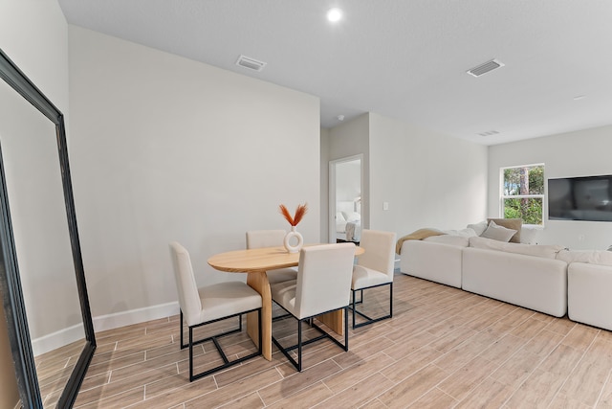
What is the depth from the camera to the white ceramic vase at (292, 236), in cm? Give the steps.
Edges: (293, 226), (293, 253)
Real size across the line of sight: about 24.3 cm
Size in pixels = 253 - 226 = 27 px
Focal length: about 260 px
Depth = focal length * real size / size in pixels = 260 * 24.3 / 27 = 234.0 cm
